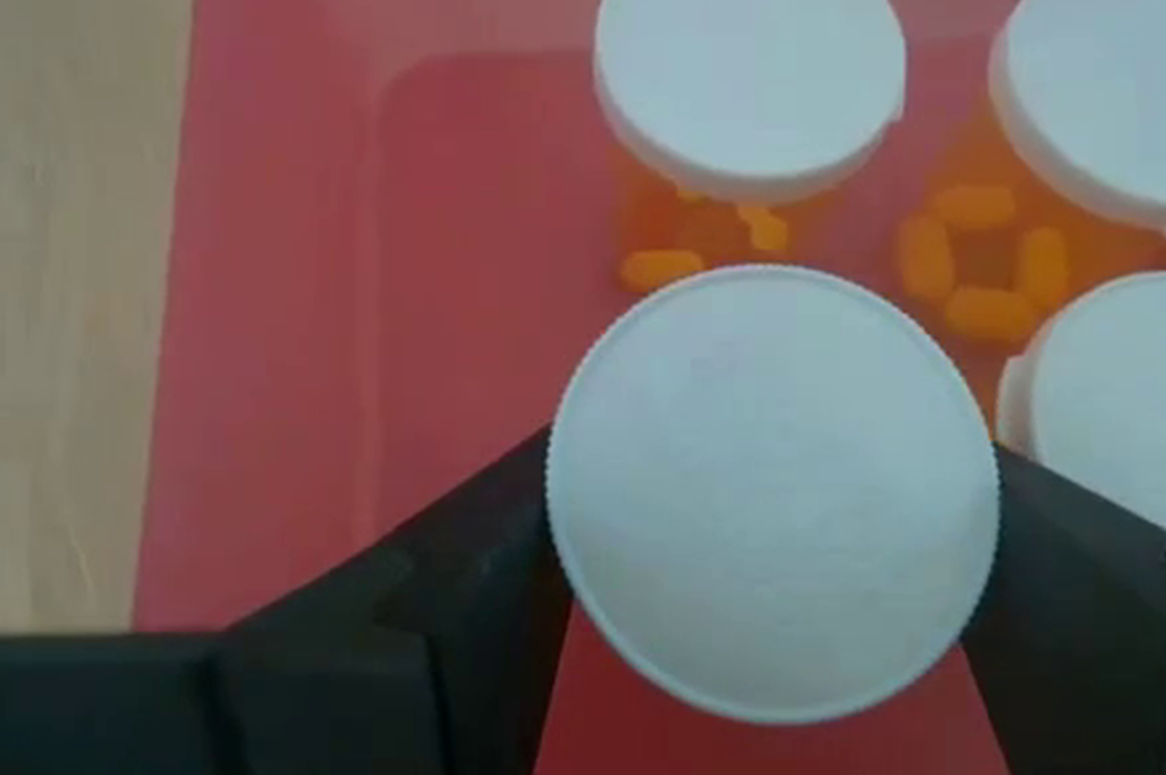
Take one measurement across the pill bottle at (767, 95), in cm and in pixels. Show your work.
Physical size ≈ 4.3 cm
Edge pixels: (604, 115), (905, 79)
Apparent size = √((905 − 604)² + (115 − 79)²) = 303 px
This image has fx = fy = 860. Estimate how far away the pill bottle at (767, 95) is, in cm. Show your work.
Depth = focal length × physical size / apparent size = 860 × 4.3 / 303 = 12.2 cm
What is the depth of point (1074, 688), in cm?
7.3
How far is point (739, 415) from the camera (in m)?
0.09
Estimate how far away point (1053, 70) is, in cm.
12.4
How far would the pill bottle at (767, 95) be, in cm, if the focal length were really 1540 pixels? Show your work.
Depth = focal length × physical size / apparent size = 1540 × 4.3 / 303 = 21.9 cm
